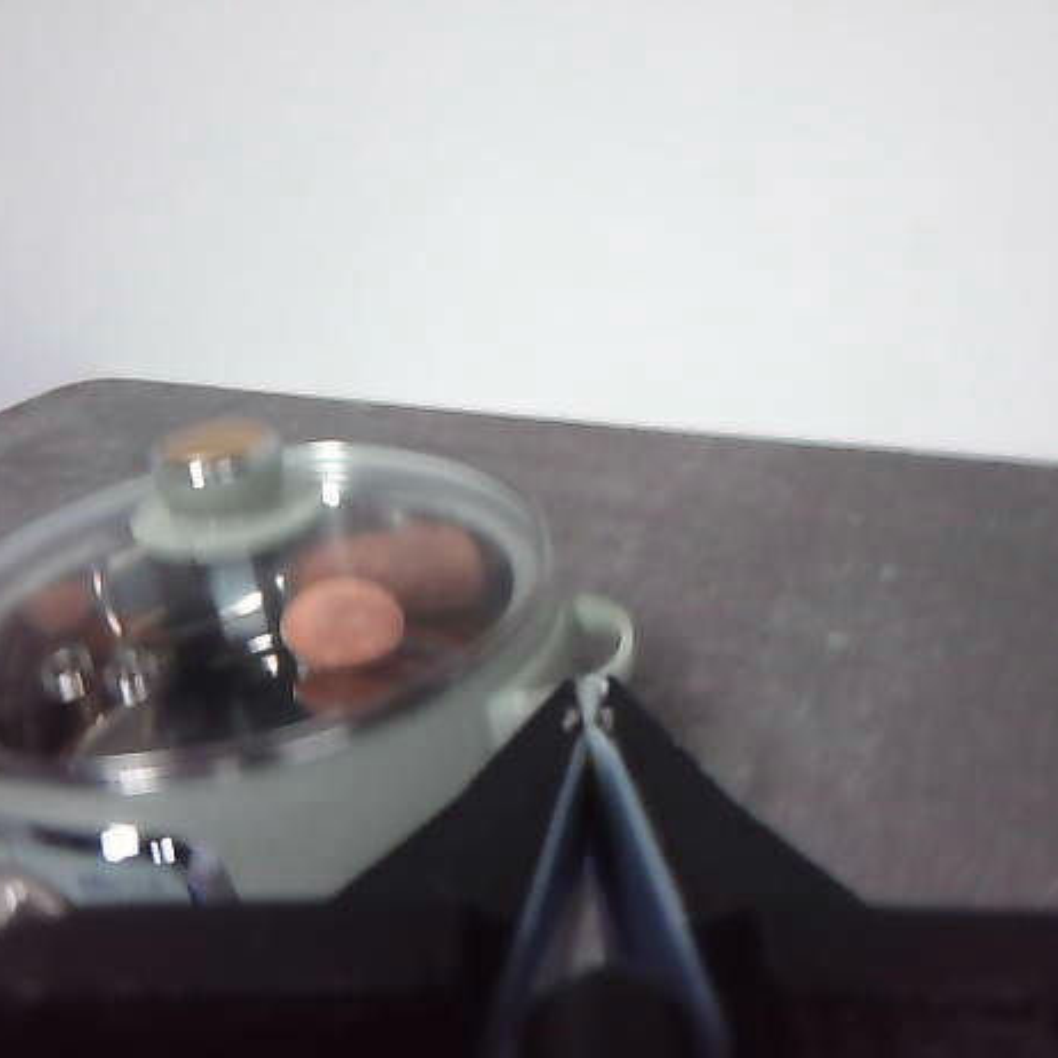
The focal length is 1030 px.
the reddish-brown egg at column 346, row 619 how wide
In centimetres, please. I'd say 5.8 centimetres.
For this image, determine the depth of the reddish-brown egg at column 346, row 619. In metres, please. It's about 0.499 metres away.
